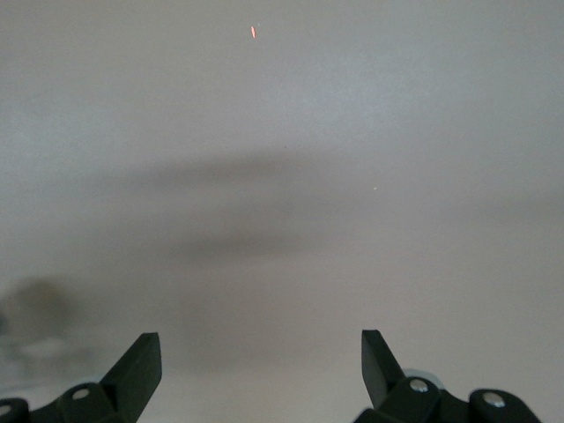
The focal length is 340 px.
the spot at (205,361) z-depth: 0.49 meters.
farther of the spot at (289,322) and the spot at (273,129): The spot at (289,322).
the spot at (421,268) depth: 0.44 meters.
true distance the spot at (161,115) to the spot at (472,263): 0.43 meters.
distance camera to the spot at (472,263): 0.44 meters.
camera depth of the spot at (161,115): 0.40 meters.
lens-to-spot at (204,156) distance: 0.42 meters.
